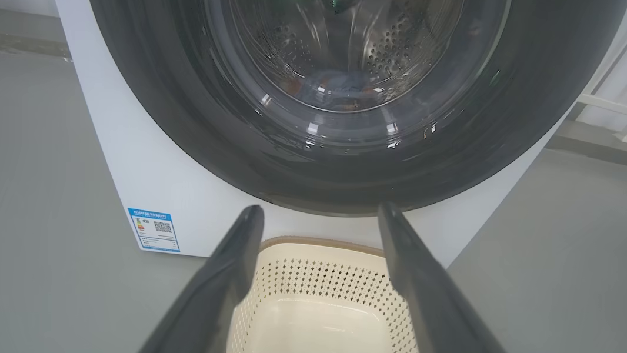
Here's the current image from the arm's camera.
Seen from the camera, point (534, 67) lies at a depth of 26cm.
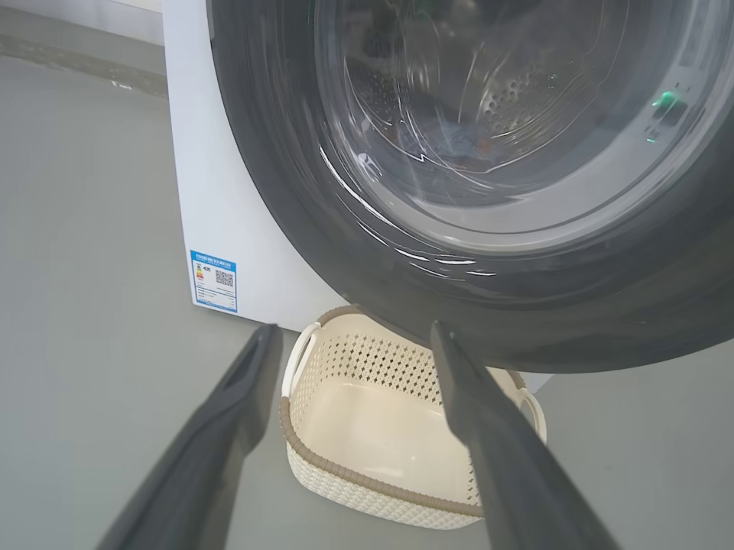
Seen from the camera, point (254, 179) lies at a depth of 39cm.
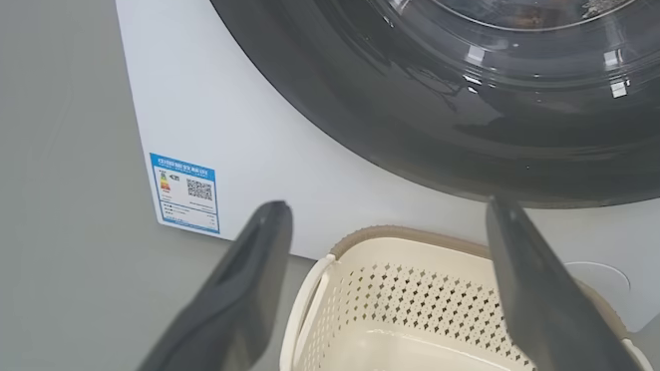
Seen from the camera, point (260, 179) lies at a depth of 49cm.
